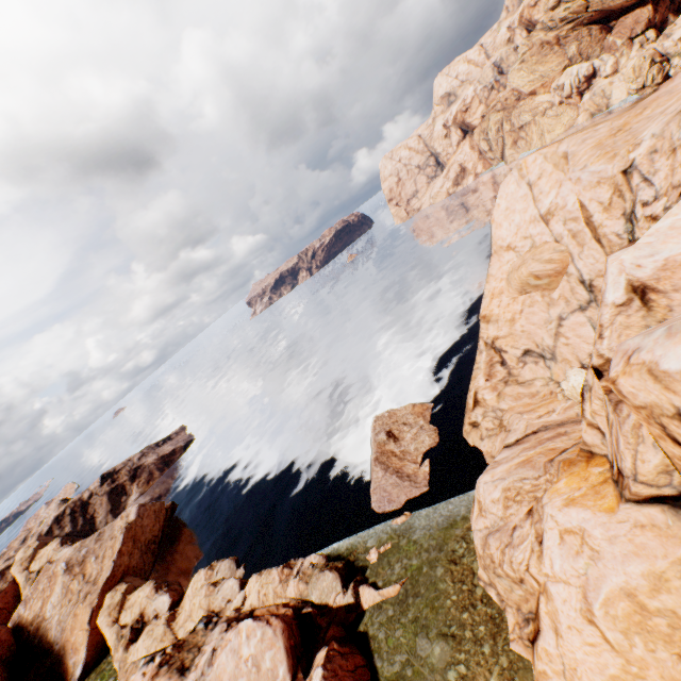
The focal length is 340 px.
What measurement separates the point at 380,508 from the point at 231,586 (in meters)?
18.0

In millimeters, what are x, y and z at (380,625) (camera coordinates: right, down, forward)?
(2672, 19057, 22797)

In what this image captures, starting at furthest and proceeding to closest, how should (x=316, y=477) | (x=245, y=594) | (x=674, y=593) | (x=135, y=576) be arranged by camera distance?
(x=135, y=576) → (x=316, y=477) → (x=245, y=594) → (x=674, y=593)

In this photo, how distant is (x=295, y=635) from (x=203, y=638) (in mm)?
7457

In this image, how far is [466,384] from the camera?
41.1 metres

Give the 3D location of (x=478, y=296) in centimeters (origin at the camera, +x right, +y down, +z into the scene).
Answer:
(2283, -732, 5641)

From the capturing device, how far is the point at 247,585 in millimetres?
34531

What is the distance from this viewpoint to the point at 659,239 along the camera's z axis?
11938mm

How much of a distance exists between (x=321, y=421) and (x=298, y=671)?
35794 millimetres

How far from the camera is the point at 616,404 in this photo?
1238cm

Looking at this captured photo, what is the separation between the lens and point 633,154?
16672 millimetres

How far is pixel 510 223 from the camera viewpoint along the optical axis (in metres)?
28.8

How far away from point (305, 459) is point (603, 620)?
41501 mm

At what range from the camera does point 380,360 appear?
60.6 m

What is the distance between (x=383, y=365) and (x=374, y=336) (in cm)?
1349

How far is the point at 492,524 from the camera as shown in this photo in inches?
820

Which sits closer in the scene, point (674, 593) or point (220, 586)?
point (674, 593)

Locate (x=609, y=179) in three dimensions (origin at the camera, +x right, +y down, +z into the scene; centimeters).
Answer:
(1412, -847, 1789)

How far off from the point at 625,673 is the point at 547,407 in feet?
54.1

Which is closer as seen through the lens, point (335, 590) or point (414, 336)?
point (335, 590)

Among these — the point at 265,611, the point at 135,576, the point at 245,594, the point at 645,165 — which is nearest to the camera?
the point at 645,165

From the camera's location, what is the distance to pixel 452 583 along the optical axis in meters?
22.4
